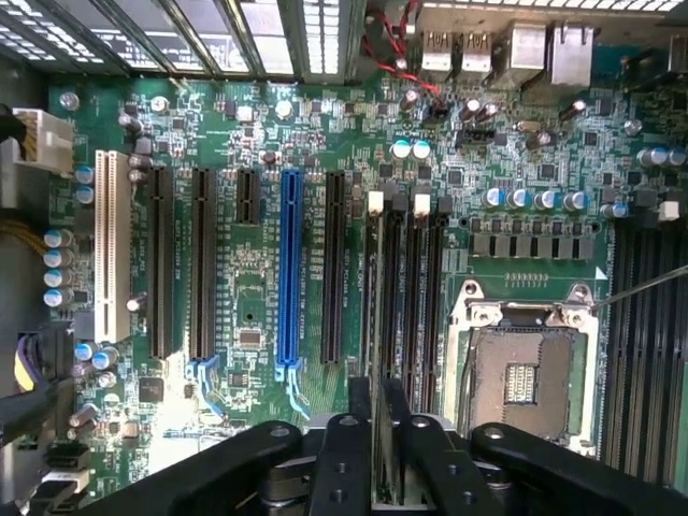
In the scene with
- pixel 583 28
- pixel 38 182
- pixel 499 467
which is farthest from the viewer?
pixel 38 182

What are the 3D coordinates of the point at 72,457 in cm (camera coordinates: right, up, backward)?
(-12.9, -9.3, -20.0)

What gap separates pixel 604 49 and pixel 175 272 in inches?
8.87

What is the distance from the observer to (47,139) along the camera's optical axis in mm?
177

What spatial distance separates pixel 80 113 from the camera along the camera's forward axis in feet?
0.647

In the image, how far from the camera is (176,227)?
0.202 m

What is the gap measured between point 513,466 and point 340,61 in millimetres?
158

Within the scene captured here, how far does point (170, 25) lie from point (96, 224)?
0.090 metres

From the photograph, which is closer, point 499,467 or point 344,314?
point 499,467

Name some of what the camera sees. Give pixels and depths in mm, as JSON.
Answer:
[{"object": "ram", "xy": [376, 326], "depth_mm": 202}, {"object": "empty CPU socket", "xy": [520, 371], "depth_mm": 209}]

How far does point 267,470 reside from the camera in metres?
0.092

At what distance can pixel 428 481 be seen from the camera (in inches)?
3.15

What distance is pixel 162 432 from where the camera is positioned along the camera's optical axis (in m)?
0.207

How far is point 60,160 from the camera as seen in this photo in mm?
189

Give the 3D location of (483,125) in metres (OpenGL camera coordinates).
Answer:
(0.067, 0.066, -0.203)

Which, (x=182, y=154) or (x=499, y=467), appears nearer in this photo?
(x=499, y=467)

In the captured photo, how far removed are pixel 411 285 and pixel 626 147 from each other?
127 mm

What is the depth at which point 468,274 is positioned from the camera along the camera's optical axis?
0.207 m
